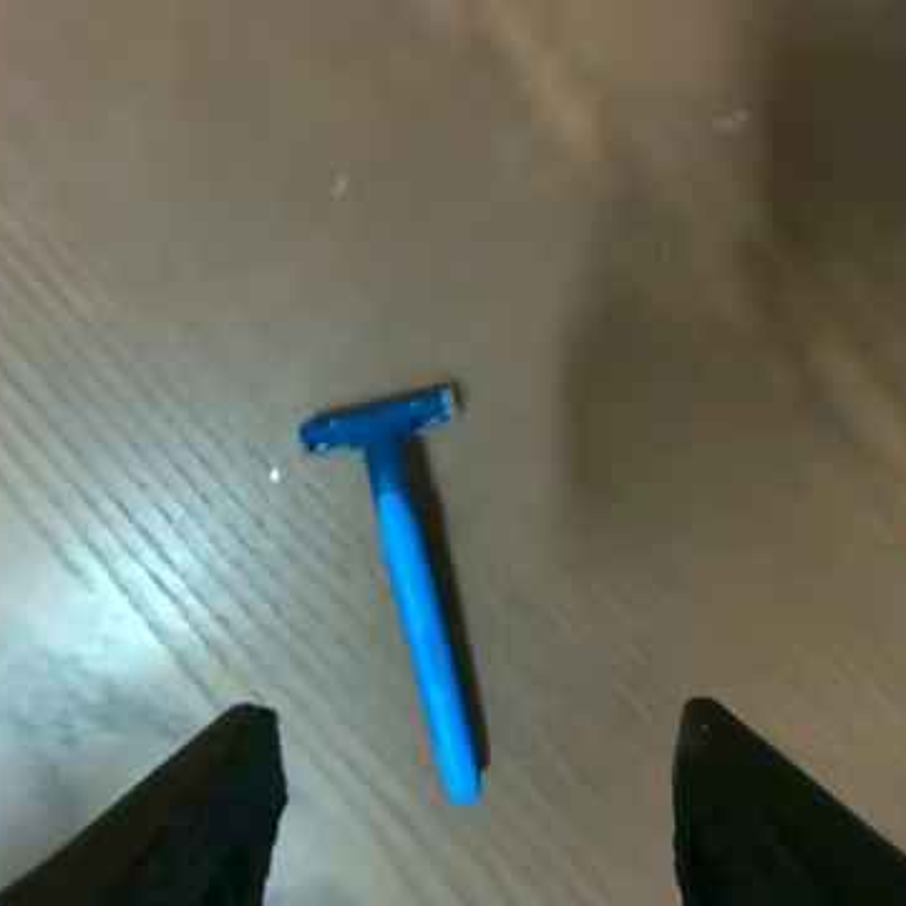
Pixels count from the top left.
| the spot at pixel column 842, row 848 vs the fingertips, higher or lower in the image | lower |
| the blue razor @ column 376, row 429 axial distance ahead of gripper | 13.7 cm |
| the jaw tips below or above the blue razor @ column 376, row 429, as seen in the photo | below |
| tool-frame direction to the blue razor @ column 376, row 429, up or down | down |
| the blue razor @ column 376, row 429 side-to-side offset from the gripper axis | left 2.2 cm |
